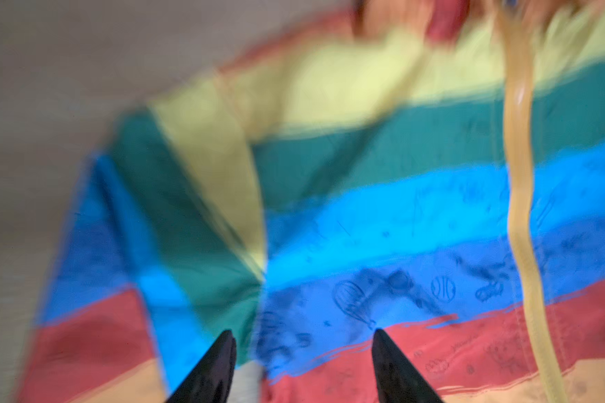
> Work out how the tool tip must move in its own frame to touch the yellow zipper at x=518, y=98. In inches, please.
Right: 7.0 in, up: 3.1 in and forward: 5.5 in
